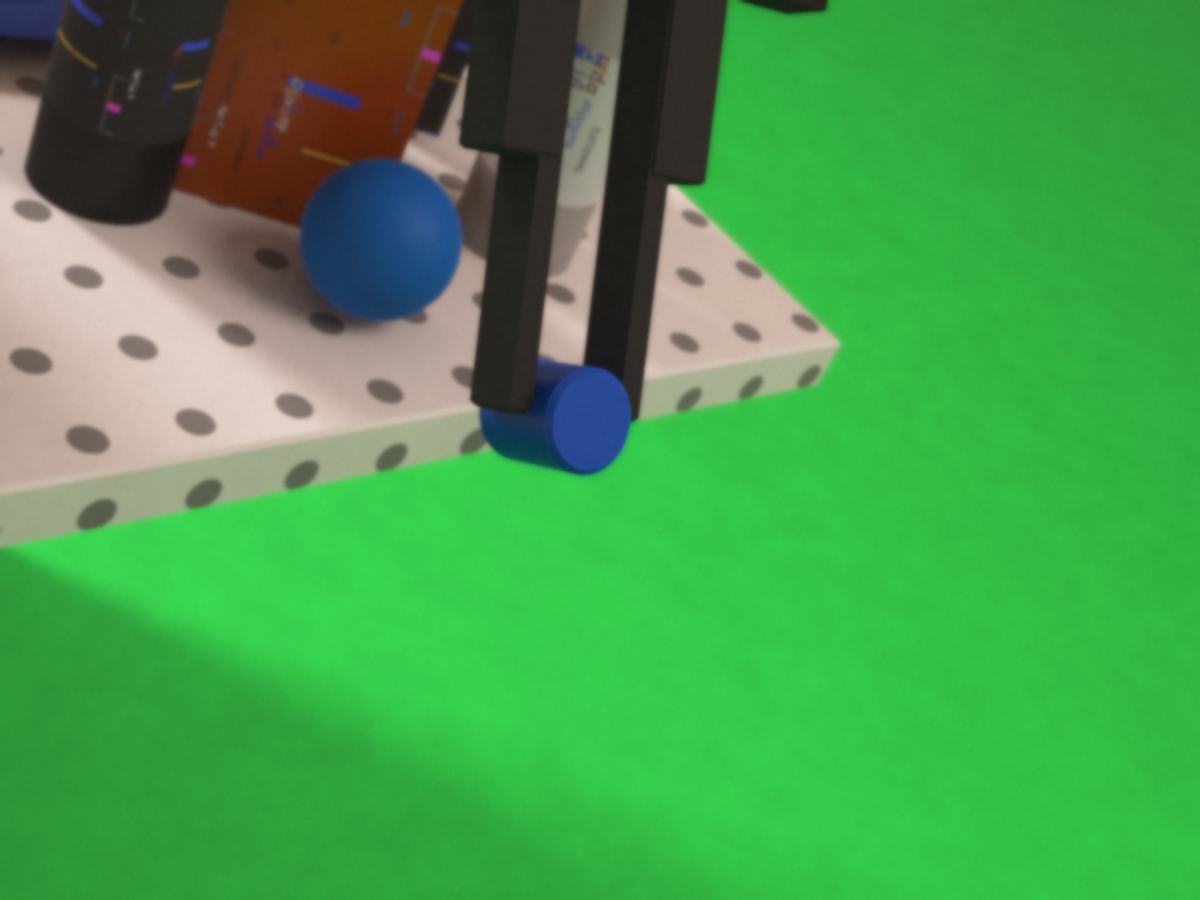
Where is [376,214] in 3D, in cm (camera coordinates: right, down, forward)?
(-8.8, -9.3, 74.0)

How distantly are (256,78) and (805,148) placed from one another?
243.6 centimetres

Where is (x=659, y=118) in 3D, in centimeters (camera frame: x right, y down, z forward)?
(1.4, -7.9, 44.6)

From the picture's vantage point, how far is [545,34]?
42.3cm

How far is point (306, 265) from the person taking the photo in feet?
2.497

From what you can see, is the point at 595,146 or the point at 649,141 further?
the point at 595,146

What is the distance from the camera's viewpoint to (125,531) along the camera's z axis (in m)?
1.799

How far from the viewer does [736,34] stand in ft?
11.201

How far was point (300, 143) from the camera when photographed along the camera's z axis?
31.27 inches

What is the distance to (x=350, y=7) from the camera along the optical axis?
2.488 feet

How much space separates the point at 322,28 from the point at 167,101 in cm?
7.1

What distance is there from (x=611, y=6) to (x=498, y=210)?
0.371 metres

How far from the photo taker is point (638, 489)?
7.164ft

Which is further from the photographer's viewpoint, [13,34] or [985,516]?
[985,516]

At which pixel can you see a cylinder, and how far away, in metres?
(564, 421), 0.433 metres

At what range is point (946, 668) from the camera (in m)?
2.146

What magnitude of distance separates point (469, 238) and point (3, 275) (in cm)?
22.5
